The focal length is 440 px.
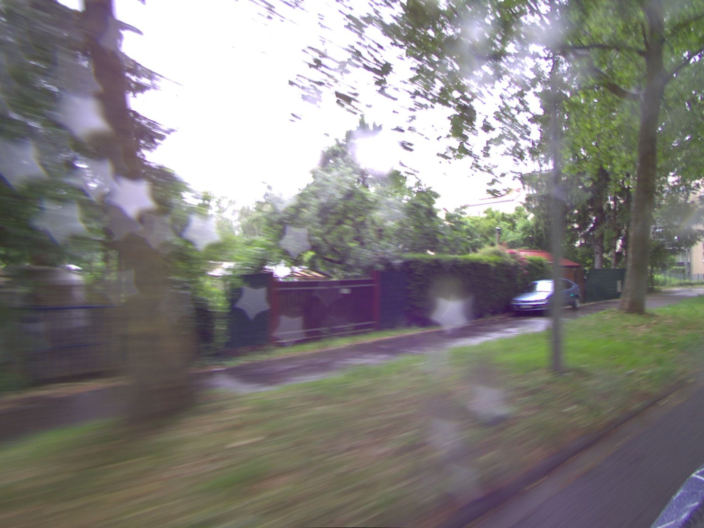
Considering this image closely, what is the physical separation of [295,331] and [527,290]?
11416 millimetres

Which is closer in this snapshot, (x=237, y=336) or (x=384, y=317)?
(x=237, y=336)

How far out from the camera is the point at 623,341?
23.9 feet

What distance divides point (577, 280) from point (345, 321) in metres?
15.6

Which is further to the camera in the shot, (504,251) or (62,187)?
(504,251)

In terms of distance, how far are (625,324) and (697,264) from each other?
183 feet

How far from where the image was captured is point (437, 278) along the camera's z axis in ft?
51.8

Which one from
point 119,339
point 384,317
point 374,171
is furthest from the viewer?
point 374,171

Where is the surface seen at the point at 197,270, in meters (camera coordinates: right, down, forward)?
(-4.11, 0.17, 11.67)

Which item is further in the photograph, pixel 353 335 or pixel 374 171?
pixel 374 171

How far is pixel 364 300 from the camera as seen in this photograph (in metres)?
14.0

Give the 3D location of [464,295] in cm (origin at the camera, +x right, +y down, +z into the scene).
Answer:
(437, 118, 1691)

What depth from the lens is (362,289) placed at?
13.9m

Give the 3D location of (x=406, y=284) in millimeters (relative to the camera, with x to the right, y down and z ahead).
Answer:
(1903, 688, 15111)

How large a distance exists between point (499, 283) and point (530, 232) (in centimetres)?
1649

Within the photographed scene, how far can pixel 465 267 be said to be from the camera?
16.7 m

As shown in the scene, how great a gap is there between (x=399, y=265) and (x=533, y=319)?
205 inches

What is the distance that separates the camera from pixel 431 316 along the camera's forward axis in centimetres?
1569

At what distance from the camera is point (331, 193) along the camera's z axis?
1594 cm

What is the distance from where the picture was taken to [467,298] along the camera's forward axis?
55.7ft

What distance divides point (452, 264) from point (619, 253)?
18602 millimetres

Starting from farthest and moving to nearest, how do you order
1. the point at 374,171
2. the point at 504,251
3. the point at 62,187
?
the point at 374,171 > the point at 504,251 > the point at 62,187

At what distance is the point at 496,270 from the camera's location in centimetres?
1828
